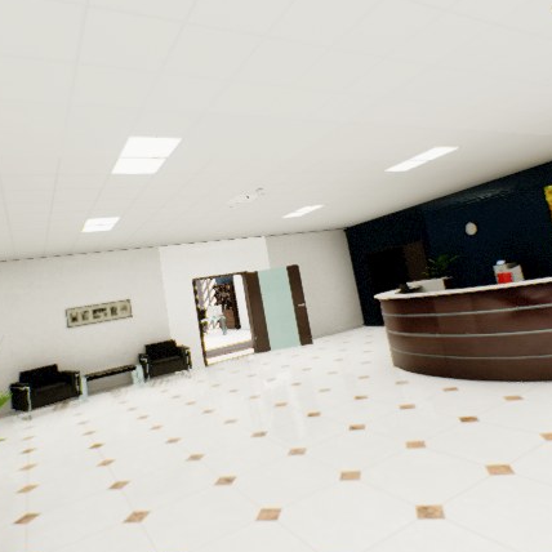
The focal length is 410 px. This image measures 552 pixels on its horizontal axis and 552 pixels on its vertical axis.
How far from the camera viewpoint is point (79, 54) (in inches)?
84.2

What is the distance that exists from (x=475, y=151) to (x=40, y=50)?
584cm

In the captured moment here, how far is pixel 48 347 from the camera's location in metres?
8.42

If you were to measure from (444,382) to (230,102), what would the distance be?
4.47 meters

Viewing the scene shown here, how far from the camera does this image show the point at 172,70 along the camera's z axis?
2.47 meters

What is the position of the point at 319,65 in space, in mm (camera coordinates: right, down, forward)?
(297, -1487, 2763)

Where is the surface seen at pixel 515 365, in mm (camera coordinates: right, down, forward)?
(2770, 999, 5171)

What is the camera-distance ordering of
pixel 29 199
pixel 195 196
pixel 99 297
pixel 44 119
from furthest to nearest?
pixel 99 297 → pixel 195 196 → pixel 29 199 → pixel 44 119

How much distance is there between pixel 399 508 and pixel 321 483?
680 millimetres

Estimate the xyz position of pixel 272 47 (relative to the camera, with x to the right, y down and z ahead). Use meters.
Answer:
(-0.02, -1.44, 2.44)

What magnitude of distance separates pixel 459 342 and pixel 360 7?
14.7 ft

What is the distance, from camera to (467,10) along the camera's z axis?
246 cm

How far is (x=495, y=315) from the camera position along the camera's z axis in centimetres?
522

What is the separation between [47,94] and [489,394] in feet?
16.9

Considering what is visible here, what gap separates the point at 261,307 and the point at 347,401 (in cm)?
563

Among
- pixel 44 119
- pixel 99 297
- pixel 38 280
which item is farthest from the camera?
pixel 99 297

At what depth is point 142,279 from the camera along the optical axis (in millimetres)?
9543

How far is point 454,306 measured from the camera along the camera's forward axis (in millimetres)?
5538

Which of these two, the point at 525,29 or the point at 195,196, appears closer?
the point at 525,29

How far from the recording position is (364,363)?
759 centimetres

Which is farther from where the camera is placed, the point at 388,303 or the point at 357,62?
the point at 388,303

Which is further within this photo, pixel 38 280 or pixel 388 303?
pixel 38 280

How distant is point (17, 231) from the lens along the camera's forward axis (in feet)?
19.3
